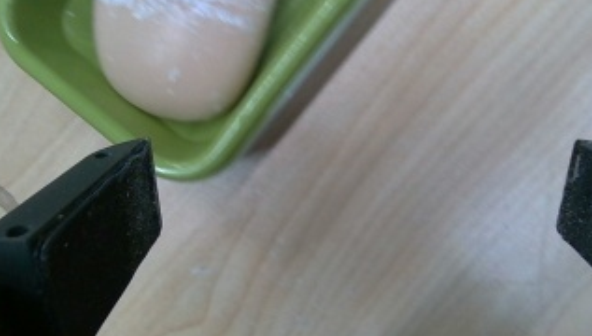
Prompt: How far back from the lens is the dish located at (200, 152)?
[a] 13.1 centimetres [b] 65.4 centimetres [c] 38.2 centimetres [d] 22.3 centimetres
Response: [a] 13.1 centimetres

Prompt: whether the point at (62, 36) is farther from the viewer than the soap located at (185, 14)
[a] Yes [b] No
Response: [a] Yes

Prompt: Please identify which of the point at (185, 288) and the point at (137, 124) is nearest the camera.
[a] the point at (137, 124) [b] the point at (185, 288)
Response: [a] the point at (137, 124)

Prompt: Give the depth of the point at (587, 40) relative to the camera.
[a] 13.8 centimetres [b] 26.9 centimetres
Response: [a] 13.8 centimetres

